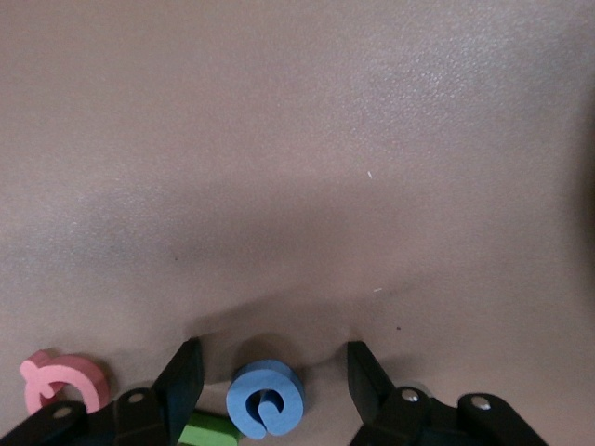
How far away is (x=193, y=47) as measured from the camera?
0.131 m

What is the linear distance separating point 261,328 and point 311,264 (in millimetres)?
34

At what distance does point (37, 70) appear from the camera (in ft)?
0.443

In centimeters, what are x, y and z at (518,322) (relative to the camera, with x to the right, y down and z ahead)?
(8.7, 3.9, 14.2)

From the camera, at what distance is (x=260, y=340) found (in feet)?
0.487

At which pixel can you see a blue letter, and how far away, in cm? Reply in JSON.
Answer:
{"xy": [265, 400], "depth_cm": 14.6}

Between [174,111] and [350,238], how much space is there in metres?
0.082

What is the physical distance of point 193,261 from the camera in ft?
0.474

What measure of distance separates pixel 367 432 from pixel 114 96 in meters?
0.140

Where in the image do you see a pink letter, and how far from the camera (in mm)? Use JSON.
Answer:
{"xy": [64, 379], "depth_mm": 148}

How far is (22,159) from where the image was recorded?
0.141m

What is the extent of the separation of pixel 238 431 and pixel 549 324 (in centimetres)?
13.4

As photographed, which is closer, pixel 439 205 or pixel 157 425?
pixel 157 425

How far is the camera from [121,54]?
0.435ft

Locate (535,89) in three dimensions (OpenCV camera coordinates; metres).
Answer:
(0.084, -0.048, 0.128)

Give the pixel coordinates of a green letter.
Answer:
(210, 433)

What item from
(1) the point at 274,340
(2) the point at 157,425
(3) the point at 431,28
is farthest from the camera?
(1) the point at 274,340

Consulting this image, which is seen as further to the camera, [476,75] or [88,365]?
[88,365]

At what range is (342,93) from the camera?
13.1cm

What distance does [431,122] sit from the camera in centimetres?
13.1
